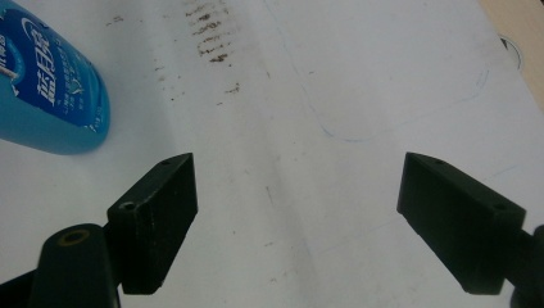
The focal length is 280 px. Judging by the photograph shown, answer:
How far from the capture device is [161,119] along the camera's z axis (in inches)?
9.47

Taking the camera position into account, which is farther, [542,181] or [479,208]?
[542,181]

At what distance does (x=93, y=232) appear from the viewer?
64 millimetres

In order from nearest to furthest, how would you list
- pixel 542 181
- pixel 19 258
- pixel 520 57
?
pixel 19 258
pixel 542 181
pixel 520 57

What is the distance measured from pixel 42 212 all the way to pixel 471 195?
282mm

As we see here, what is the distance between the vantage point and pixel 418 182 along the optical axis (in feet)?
0.295

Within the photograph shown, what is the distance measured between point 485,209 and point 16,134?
8.87 inches

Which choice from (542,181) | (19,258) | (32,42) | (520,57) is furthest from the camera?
(520,57)

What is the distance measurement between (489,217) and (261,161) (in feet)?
0.599

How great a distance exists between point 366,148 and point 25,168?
0.942 ft

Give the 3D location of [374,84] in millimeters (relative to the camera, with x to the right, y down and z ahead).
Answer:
(94, -64, 255)

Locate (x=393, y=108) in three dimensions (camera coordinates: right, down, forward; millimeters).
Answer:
(110, -41, 251)

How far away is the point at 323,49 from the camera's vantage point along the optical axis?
0.852 feet

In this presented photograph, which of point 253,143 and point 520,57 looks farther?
point 520,57

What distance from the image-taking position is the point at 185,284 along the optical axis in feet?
0.710

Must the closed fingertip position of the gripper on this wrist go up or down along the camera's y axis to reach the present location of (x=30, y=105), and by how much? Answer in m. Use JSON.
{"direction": "up", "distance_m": 0.033}

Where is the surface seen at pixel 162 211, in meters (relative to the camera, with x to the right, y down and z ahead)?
(-0.029, 0.015, 0.074)

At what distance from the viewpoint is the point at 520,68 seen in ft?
0.900

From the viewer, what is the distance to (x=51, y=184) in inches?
8.93

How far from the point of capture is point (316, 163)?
0.238 metres

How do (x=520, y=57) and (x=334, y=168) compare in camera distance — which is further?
(x=520, y=57)

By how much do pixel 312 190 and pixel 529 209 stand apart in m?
0.189

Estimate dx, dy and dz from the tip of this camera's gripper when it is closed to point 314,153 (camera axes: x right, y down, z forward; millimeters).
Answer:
(28, -7, 128)

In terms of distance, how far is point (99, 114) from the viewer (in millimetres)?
219

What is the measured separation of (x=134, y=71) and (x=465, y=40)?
31.3 cm

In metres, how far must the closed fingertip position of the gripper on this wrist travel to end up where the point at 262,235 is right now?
0.129

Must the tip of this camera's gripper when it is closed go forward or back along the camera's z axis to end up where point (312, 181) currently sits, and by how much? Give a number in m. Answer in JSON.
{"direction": "forward", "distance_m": 0.123}
